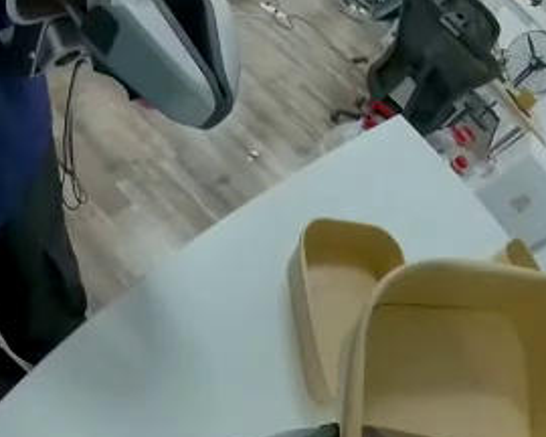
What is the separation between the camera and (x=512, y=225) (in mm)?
861

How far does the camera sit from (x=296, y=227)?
0.319m

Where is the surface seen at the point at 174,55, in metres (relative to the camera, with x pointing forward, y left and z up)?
(0.130, 0.044, 0.070)

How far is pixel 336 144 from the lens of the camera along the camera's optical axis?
1188 mm

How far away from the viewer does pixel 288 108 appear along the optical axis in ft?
6.161

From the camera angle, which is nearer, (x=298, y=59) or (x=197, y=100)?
(x=197, y=100)

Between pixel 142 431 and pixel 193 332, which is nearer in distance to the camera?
pixel 142 431

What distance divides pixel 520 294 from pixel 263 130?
1.646 metres

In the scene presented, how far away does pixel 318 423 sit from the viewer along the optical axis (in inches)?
8.56

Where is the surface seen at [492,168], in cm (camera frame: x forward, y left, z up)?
(97.5, -81.0, 22.0)

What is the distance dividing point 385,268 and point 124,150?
4.100 feet

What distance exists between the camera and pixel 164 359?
0.216 metres

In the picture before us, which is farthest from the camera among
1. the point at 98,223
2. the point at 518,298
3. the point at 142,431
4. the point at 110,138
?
the point at 110,138

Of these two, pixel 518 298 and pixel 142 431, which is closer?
pixel 518 298

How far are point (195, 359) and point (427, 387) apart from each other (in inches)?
6.83

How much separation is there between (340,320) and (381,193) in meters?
0.212

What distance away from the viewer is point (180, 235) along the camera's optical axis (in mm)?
1145

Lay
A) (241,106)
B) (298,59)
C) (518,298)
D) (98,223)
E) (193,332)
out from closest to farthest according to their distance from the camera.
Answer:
(518,298) → (193,332) → (98,223) → (241,106) → (298,59)

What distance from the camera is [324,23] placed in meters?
3.034

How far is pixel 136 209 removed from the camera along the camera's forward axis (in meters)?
1.139

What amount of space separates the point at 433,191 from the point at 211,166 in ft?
3.507

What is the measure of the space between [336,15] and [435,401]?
4.176 metres

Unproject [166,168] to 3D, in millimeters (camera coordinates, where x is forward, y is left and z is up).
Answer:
(1291, 438, 208)
